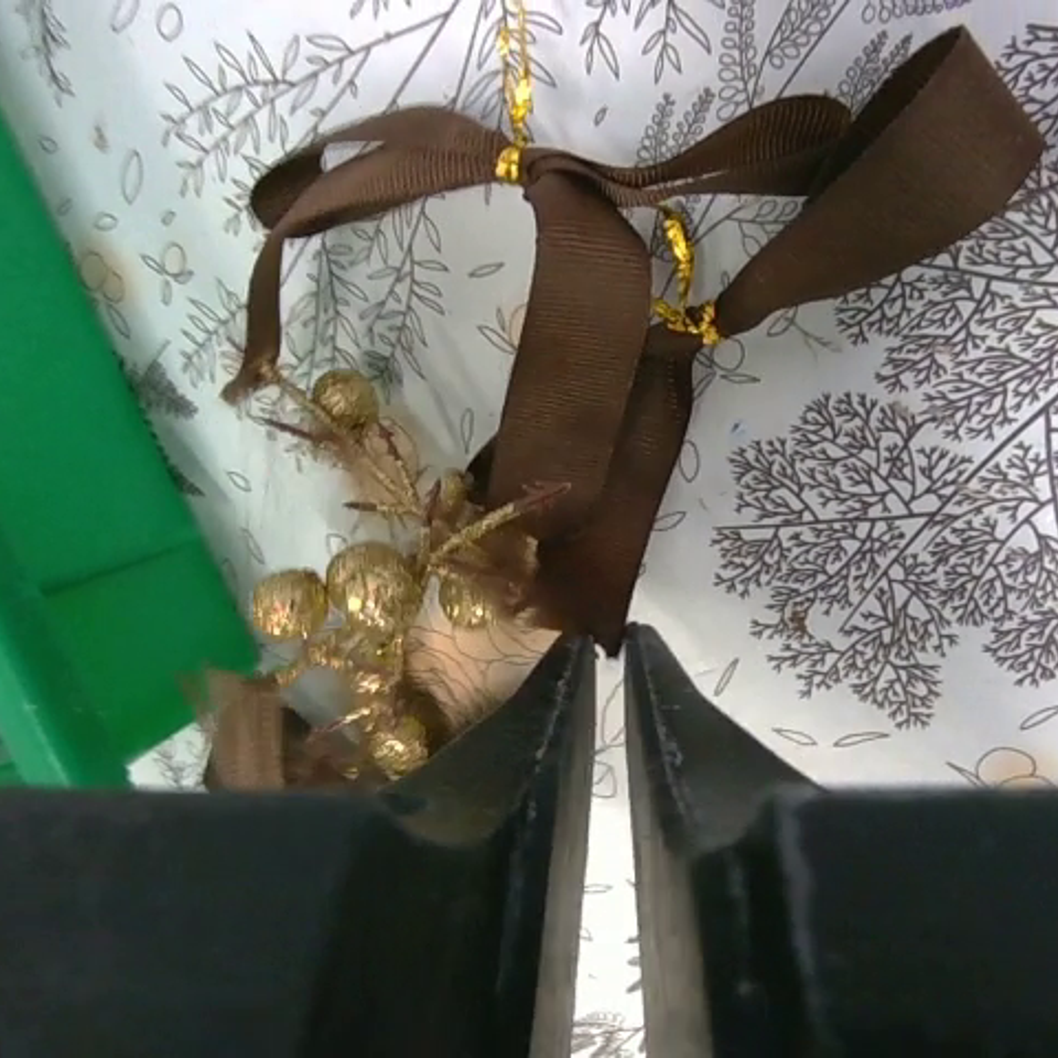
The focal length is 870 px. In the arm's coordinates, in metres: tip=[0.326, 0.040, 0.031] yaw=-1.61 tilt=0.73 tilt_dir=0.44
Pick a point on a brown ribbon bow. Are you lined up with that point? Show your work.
Brown ribbon bow: at (898, 181)
Spot straight below the gripper: (611, 644)
Offset right in the image: about 0.044 m
Offset up in the image: about 0.073 m
Image right, in the arm's axes = (cos(yaw), sin(yaw)) = (cos(-1.61), sin(-1.61)) = (-0.039, -0.999)
Image up, in the arm's axes = (-sin(yaw), cos(yaw)) = (0.999, -0.039)
Move = offset right * image right + offset up * image up = 0.044 * (-0.039, -0.999) + 0.073 * (0.999, -0.039) = (0.071, -0.047) m
New position = tip + move = (0.326, 0.040) + (0.071, -0.047) = (0.397, -0.007) m
Distance to move = sqrt(0.071^2 + (-0.047)^2) = 0.085 m
Lined up (within 0.02 m)? 0.085 >= 0.02, so no
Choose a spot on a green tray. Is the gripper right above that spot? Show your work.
Green tray: at (65, 596)
Spot straight below the gripper: (611, 644)
Offset right in the image: about -0.096 m
Offset up in the image: about 0.006 m
Image right, in the arm's axes = (cos(yaw), sin(yaw)) = (cos(-1.61), sin(-1.61)) = (-0.039, -0.999)
Image up, in the arm's axes = (-sin(yaw), cos(yaw)) = (0.999, -0.039)
Move = offset right * image right + offset up * image up = -0.096 * (-0.039, -0.999) + 0.006 * (0.999, -0.039) = (0.010, 0.096) m
New position = tip + move = (0.326, 0.040) + (0.010, 0.096) = (0.336, 0.136) m
Distance to move = sqrt(0.010^2 + 0.096^2) = 0.097 m
Lined up (within 0.02 m)? 0.097 >= 0.02, so no
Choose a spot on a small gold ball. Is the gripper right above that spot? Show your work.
Small gold ball: at (289, 600)
Spot straight below the gripper: (611, 644)
Offset right in the image: about -0.058 m
Offset up in the image: about 0.005 m
Image right, in the arm's axes = (cos(yaw), sin(yaw)) = (cos(-1.61), sin(-1.61)) = (-0.039, -0.999)
Image up, in the arm's axes = (-sin(yaw), cos(yaw)) = (0.999, -0.039)
Move = offset right * image right + offset up * image up = -0.058 * (-0.039, -0.999) + 0.005 * (0.999, -0.039) = (0.007, 0.058) m
New position = tip + move = (0.326, 0.040) + (0.007, 0.058) = (0.333, 0.098) m
Distance to move = sqrt(0.007^2 + 0.058^2) = 0.058 m
Lined up (within 0.02 m)? 0.058 >= 0.02, so no
